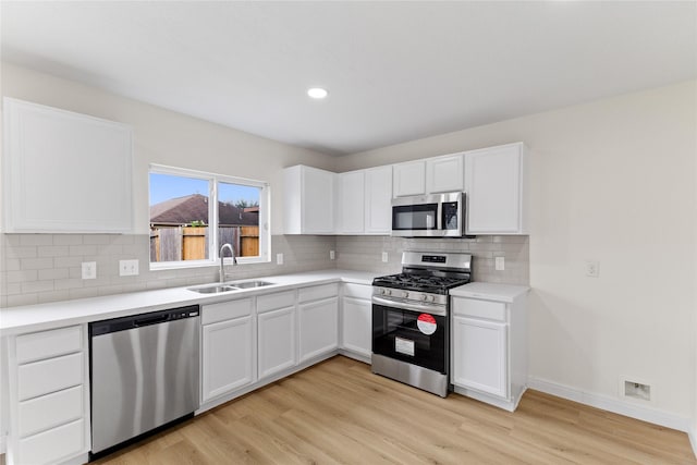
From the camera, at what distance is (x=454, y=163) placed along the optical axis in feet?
10.4

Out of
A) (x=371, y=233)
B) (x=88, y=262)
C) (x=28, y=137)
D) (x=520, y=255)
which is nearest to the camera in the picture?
(x=28, y=137)

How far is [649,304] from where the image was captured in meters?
2.48

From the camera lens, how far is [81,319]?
1914mm

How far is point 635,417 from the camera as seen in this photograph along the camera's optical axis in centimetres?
249

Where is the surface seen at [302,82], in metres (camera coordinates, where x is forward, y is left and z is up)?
(2.38, 0.34, 1.10)

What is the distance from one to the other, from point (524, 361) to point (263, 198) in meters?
3.16

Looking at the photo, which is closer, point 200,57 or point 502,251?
point 200,57

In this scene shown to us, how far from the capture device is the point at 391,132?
3543 mm

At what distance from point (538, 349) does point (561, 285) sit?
619mm

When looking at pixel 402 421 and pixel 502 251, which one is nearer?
pixel 402 421

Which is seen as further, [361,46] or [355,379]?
[355,379]

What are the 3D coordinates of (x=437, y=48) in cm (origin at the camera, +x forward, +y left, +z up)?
(194, -53, 109)

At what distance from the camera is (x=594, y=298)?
2705 millimetres

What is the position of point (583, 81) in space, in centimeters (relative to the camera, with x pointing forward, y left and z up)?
(235, -169, 109)

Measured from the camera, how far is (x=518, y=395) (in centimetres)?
278

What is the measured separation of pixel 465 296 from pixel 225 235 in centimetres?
246

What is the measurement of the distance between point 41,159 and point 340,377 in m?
2.88

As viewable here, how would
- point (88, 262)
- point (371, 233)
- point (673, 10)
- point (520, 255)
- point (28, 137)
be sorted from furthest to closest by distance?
point (371, 233) > point (520, 255) > point (88, 262) > point (28, 137) > point (673, 10)

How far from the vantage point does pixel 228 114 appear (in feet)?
9.90

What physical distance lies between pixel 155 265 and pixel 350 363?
7.17 feet

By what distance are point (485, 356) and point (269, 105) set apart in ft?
9.11

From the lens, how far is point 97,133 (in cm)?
225
